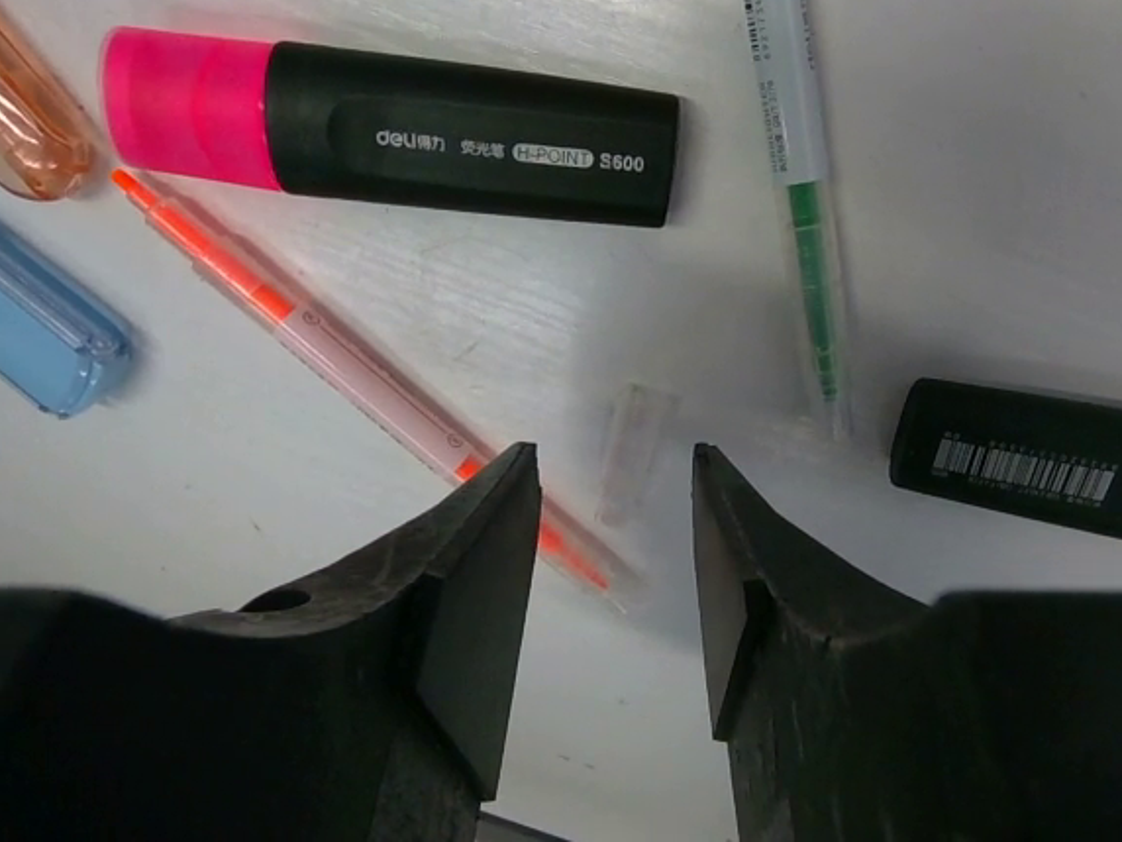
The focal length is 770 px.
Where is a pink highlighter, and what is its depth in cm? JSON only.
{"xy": [279, 116], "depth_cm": 13.5}
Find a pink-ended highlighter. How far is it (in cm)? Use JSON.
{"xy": [387, 399], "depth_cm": 16.7}
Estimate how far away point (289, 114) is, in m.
0.134
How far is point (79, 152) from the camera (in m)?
0.155
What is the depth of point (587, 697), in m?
0.201
